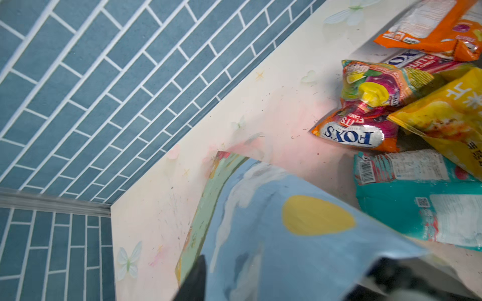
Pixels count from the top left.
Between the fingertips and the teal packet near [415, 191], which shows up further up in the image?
The teal packet near [415, 191].

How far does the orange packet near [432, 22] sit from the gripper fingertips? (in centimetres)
44.9 centimetres.

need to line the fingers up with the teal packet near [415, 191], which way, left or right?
Right.

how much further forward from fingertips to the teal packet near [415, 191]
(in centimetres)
12.0 centimetres.

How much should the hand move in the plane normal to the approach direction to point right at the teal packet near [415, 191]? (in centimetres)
24.2 centimetres to the right, 4.1 centimetres down.

